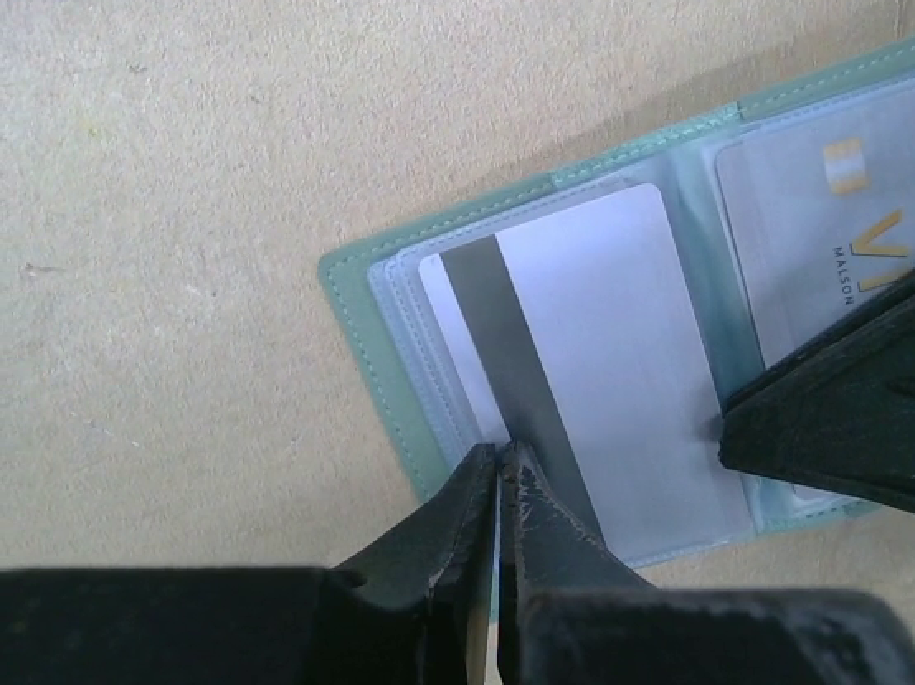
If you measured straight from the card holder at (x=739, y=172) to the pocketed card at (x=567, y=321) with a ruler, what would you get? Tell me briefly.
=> I'd say 2.0 in.
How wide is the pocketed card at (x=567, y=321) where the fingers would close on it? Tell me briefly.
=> I'd put it at 2.2 in.
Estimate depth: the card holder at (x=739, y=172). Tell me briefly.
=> Looks like 5.5 in.
